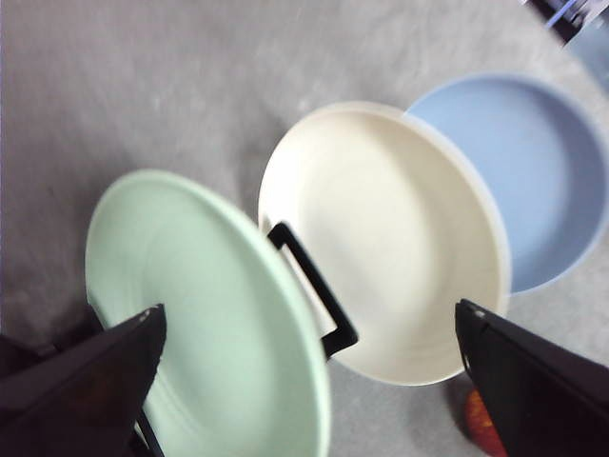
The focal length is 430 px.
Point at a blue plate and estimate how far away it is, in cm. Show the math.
Position in the image: (536, 149)
Opposite edges: (475, 76), (580, 257)
Span in the image = sqrt((580 - 475)^2 + (257 - 76)^2) = 209 px
True span: about 17.6 cm
Depth = focal length * true span / span in the image = 430 * 17.6 / 209 = 36.2 cm
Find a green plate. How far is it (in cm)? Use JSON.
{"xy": [240, 389], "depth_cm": 23.4}
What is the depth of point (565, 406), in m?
0.09
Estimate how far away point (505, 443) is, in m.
0.11
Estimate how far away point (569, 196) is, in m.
0.37
